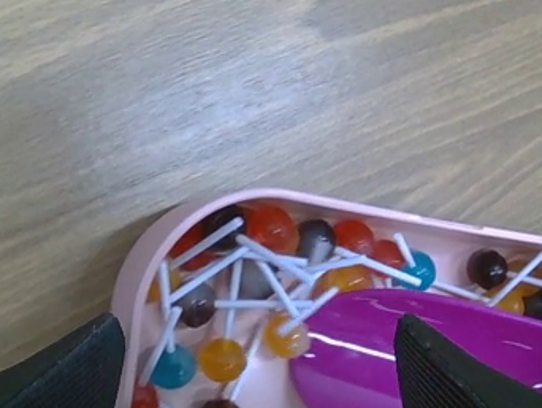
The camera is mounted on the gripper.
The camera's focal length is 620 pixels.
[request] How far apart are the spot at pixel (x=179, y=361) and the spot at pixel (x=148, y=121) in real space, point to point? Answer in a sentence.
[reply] The straight-line distance between the spot at pixel (x=179, y=361) and the spot at pixel (x=148, y=121) is 7.5 centimetres.
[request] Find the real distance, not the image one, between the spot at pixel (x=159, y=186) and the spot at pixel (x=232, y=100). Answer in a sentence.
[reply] Taking depth into account, the spot at pixel (x=159, y=186) and the spot at pixel (x=232, y=100) are 3.8 centimetres apart.
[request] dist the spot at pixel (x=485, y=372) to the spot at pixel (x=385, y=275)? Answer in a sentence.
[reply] The estimated distance from the spot at pixel (x=385, y=275) to the spot at pixel (x=485, y=372) is 11.3 centimetres.
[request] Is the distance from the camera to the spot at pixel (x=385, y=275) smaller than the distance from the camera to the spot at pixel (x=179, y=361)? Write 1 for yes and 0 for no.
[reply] 0
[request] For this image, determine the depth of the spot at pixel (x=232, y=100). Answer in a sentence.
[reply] From the viewpoint of this photo, the spot at pixel (x=232, y=100) is 21.0 centimetres away.
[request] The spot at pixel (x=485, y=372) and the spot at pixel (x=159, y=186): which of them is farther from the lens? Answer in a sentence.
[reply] Of the pair the spot at pixel (x=485, y=372) and the spot at pixel (x=159, y=186), the one farther out is the spot at pixel (x=159, y=186).
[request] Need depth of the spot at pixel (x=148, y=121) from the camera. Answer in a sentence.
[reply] The scene depth at the spot at pixel (x=148, y=121) is 19.8 centimetres.
